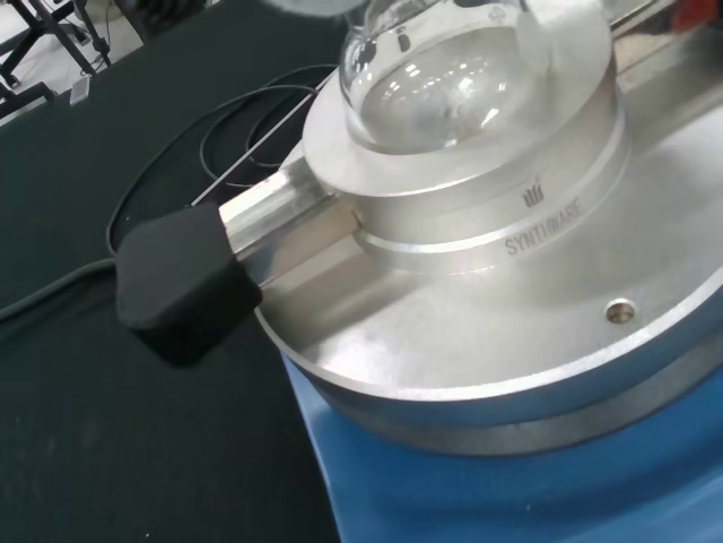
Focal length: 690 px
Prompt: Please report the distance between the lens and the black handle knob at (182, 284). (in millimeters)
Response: around 162 millimeters

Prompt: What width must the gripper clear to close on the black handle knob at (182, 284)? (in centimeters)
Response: around 3.0 centimeters

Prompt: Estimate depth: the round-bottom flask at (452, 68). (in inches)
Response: around 6.3 inches

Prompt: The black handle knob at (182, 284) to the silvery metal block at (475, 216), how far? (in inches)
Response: around 2.7 inches

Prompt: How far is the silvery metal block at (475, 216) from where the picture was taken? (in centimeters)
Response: around 15.0 centimeters

